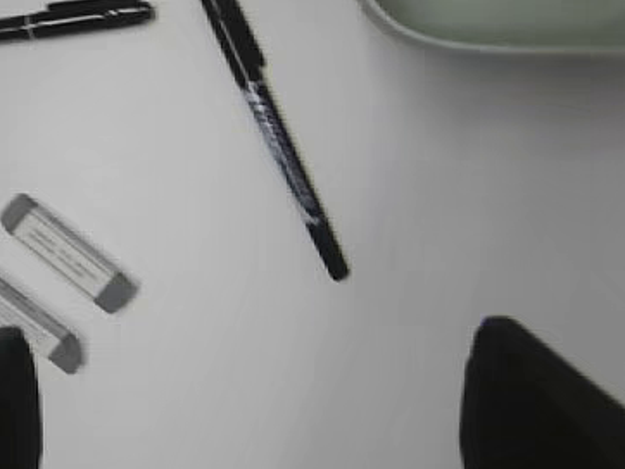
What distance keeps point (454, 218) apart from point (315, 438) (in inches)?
4.48

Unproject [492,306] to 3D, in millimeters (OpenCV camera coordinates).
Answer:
(77, 30, 369)

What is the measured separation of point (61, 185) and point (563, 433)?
0.988ft

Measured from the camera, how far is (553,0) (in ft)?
1.160

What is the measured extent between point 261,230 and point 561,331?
0.444 feet

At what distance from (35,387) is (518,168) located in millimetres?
277

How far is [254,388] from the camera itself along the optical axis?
37.1 cm

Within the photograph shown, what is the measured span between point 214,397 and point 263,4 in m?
0.170

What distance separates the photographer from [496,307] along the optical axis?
1.212 feet

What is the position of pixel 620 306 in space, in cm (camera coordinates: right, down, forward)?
(13.0, 3.0, 37.1)

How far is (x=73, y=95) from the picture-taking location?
35.3cm

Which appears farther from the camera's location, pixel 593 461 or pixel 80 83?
pixel 80 83

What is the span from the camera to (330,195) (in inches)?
14.23

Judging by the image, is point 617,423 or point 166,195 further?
point 166,195

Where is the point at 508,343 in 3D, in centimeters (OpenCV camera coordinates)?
(2.5, 1.4, 11.1)

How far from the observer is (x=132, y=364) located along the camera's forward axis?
36.8cm

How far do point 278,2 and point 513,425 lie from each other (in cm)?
27.7

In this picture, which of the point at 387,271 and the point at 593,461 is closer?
the point at 593,461

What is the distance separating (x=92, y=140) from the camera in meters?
0.356

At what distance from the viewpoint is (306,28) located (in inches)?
13.87

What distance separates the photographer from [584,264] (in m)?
0.368
